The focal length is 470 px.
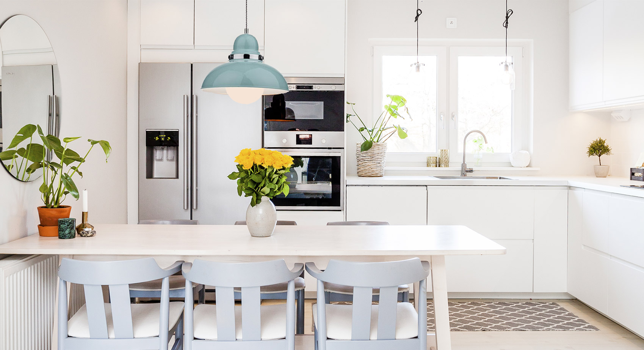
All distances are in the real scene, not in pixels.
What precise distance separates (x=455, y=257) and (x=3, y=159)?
2978 millimetres

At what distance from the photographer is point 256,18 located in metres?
3.63

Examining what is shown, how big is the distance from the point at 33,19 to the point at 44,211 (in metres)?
1.00

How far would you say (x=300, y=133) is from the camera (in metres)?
3.65

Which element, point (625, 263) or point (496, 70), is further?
point (496, 70)

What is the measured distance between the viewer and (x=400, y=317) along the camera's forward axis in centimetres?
203

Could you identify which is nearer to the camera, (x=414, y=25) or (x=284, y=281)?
(x=284, y=281)

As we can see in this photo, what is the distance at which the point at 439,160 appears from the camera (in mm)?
4281

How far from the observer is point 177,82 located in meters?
3.62

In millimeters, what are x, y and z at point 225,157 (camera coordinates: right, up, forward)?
(-743, 136, 3646)

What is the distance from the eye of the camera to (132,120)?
363 centimetres

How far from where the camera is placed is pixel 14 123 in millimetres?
2236

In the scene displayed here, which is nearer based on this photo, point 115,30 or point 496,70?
point 115,30

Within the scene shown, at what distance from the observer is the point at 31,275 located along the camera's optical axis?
2.16 meters

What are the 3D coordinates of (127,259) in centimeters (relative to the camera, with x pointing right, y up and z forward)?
(-86, -38, 211)

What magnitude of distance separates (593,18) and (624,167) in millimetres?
1259

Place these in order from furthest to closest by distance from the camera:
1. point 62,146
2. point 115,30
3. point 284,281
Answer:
1. point 115,30
2. point 62,146
3. point 284,281

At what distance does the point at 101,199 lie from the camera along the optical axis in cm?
322

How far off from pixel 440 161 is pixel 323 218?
1.32 metres

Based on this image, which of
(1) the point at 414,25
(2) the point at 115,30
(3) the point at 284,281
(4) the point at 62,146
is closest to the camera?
(3) the point at 284,281

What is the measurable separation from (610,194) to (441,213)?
44.3 inches

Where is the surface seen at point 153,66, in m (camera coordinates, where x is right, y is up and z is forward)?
(-1.29, 0.83, 3.62)

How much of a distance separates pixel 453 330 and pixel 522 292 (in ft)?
3.04
